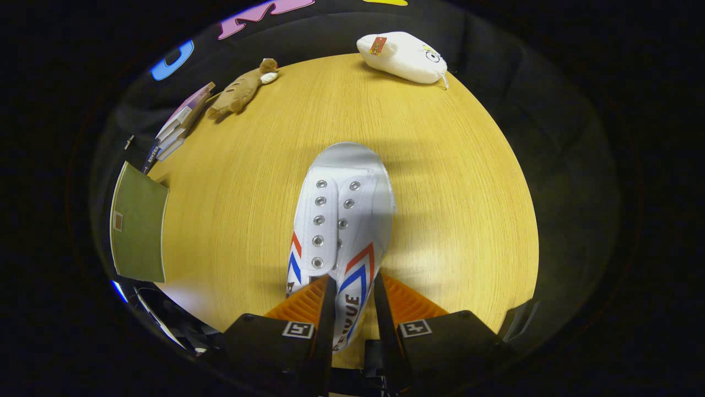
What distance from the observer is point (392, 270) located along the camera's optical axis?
0.163 m

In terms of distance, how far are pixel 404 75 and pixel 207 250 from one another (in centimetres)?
46.8

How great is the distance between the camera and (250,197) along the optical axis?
0.211 metres

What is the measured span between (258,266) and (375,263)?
14.0 cm

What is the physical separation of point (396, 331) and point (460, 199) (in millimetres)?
163

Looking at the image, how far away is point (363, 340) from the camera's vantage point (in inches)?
5.28

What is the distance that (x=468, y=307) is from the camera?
5.28 inches

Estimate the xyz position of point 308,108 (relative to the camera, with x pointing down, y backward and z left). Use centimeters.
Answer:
(-19.1, -25.9, 8.4)

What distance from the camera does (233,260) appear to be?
0.611ft

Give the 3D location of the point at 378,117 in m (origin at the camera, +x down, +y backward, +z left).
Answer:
(-0.144, -0.228, -0.031)

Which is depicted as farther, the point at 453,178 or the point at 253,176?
the point at 253,176

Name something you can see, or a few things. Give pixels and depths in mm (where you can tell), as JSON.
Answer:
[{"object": "white plush toy", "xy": [405, 57]}, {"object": "white shoe", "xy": [342, 220], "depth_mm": 144}, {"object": "brown plush animal", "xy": [239, 91], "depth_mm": 271}, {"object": "green flat panel", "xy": [137, 223]}]

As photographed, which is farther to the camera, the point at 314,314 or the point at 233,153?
the point at 233,153

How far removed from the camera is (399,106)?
234 mm

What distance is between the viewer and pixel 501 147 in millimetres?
190

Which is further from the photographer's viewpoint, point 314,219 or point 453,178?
point 453,178

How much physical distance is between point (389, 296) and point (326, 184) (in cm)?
11.5

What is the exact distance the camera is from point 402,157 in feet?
0.661
